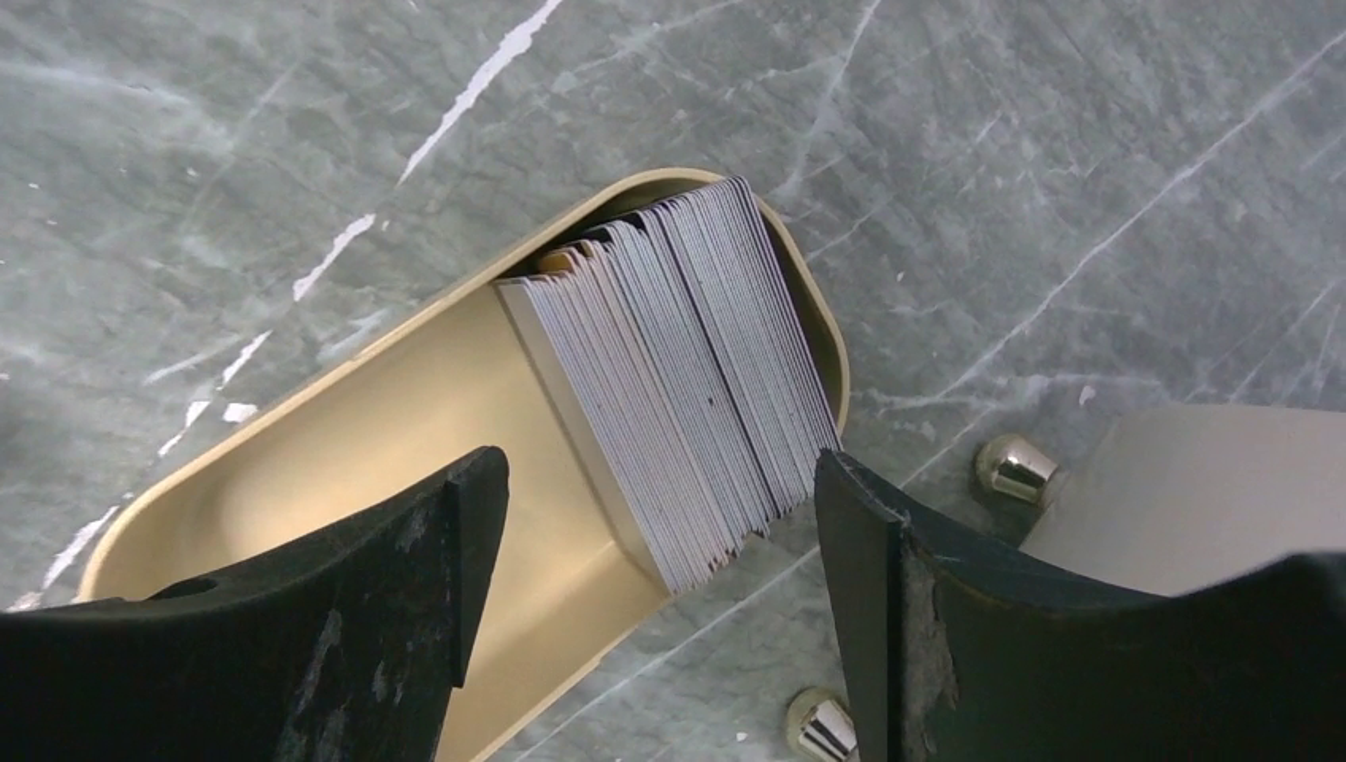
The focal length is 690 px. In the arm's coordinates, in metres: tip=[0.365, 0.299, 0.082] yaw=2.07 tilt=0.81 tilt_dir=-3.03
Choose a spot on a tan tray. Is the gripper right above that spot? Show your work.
Tan tray: pixel (437, 396)
Spot straight below the gripper: (636, 447)
Error right in the picture ≈ -0.043 m
Error up in the picture ≈ 0.006 m
Picture right, in the arm's axes = (cos(yaw), sin(yaw)) = (cos(2.07), sin(2.07)) = (-0.479, 0.878)
Picture up, in the arm's axes = (-sin(yaw), cos(yaw)) = (-0.878, -0.479)
Move = error right · picture right + error up · picture up = -0.043 · (-0.479, 0.878) + 0.006 · (-0.878, -0.479) = (0.015, -0.041) m
Goal = tip + move = (0.365, 0.299) + (0.015, -0.041) = (0.380, 0.258) m
Distance to move = √(0.015² + (-0.041)²) = 0.044 m
Lined up (within 0.02 m)? 0.044 ≥ 0.02, so no
